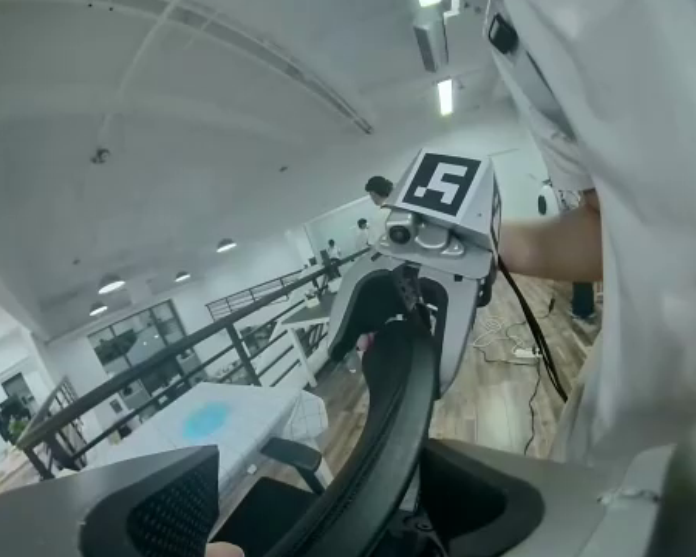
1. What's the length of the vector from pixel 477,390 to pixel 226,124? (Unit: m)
4.082 meters.
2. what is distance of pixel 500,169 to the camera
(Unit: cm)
409.8 centimeters.
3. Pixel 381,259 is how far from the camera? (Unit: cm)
22.6 centimeters.
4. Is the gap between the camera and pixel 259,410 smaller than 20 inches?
No.
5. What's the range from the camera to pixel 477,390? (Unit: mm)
1443 millimeters.
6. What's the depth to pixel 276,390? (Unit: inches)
32.4 inches.
